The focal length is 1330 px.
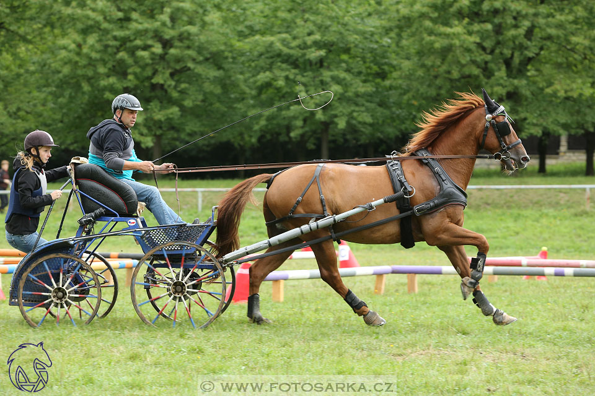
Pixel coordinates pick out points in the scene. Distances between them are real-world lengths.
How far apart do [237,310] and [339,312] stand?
1221 millimetres

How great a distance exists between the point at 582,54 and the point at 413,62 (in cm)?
591

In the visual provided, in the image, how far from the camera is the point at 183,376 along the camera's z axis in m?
9.57

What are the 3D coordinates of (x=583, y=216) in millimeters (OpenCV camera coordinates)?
(7413, 490, 34344)

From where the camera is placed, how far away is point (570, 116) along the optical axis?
46312mm

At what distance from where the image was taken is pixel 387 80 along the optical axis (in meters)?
50.1

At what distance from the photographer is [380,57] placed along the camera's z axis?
167ft

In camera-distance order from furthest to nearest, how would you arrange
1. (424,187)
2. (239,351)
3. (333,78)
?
(333,78)
(424,187)
(239,351)

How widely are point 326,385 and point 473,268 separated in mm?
4298

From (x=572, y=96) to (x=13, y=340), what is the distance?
34.9 m

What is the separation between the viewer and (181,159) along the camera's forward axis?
66562 millimetres

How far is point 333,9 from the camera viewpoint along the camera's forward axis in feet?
155

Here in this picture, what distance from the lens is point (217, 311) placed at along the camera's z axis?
1314cm

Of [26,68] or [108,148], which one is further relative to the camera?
[26,68]

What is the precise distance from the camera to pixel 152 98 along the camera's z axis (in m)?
48.5

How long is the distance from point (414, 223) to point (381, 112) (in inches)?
1416

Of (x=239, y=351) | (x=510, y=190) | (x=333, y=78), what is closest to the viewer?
(x=239, y=351)

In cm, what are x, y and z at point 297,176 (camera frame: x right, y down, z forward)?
(0, -23, 1356)

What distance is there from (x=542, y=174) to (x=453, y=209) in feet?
132

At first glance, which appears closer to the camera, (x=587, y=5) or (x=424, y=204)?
(x=424, y=204)

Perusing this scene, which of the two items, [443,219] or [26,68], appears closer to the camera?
[443,219]

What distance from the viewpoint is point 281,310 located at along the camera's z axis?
1577cm

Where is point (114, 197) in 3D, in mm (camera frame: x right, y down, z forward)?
(-1772, -3, 12867)
